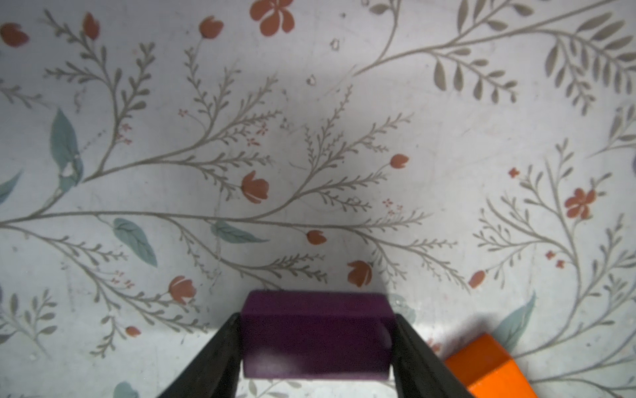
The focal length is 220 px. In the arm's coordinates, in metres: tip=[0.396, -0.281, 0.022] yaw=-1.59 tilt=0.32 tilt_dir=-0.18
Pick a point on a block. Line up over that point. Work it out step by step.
Block: pixel (317, 340)
Spot straight below the gripper: (317, 325)
Error right in the image ≈ 0.000 m
Error up in the image ≈ 0.001 m
Image right, in the arm's axes = (cos(yaw), sin(yaw)) = (cos(-1.59), sin(-1.59)) = (-0.019, -1.000)
Image up, in the arm's axes = (-sin(yaw), cos(yaw)) = (1.000, -0.019)
Move = error right * image right + error up * image up = 0.000 * (-0.019, -1.000) + 0.001 * (1.000, -0.019) = (0.001, 0.000) m
Goal = tip + move = (0.396, -0.281) + (0.001, 0.000) = (0.397, -0.281) m
Length of the move = sqrt(0.001^2 + 0.000^2) = 0.001 m
Lined up before moving (within 0.02 m)? 0.001 < 0.02, so yes
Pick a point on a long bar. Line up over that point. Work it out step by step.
Long bar: pixel (489, 368)
Spot straight below the gripper: (317, 325)
Error right in the image ≈ 0.071 m
Error up in the image ≈ -0.016 m
Image right, in the arm's axes = (cos(yaw), sin(yaw)) = (cos(-1.59), sin(-1.59)) = (-0.019, -1.000)
Image up, in the arm's axes = (-sin(yaw), cos(yaw)) = (1.000, -0.019)
Move = error right * image right + error up * image up = 0.071 * (-0.019, -1.000) + (-0.016) * (1.000, -0.019) = (-0.017, -0.071) m
Goal = tip + move = (0.396, -0.281) + (-0.017, -0.071) = (0.379, -0.352) m
Length of the move = sqrt((-0.017)^2 + (-0.071)^2) = 0.073 m
Lined up before moving (within 0.02 m)? 0.073 >= 0.02, so no
